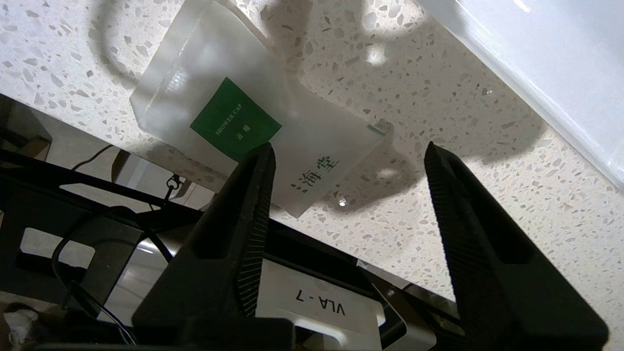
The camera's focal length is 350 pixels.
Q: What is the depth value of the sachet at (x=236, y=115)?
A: 0.142 m
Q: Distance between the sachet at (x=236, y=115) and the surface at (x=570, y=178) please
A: 0.185 m
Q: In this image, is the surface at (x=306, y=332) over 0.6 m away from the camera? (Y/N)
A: N
